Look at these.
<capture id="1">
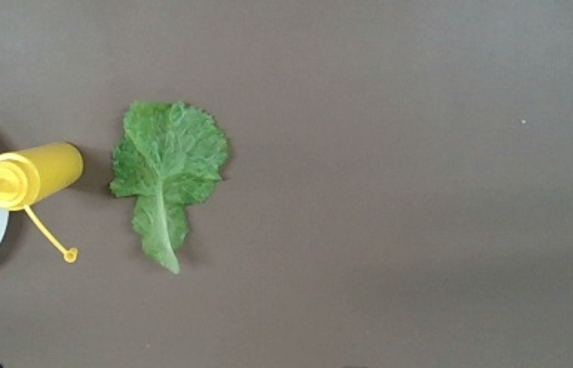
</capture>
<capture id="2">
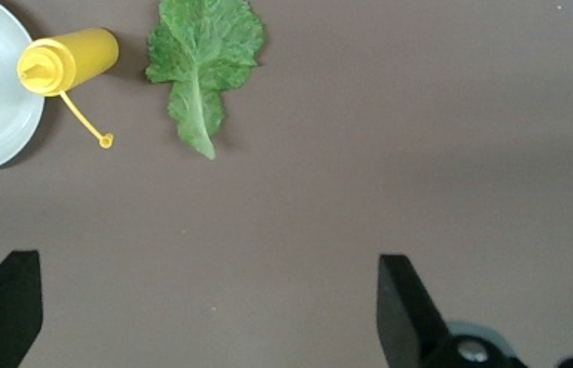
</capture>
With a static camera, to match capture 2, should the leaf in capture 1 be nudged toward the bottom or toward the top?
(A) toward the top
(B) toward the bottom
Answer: (A)
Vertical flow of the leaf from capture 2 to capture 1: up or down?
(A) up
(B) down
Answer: (B)
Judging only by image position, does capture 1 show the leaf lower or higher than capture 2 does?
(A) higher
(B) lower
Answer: (B)
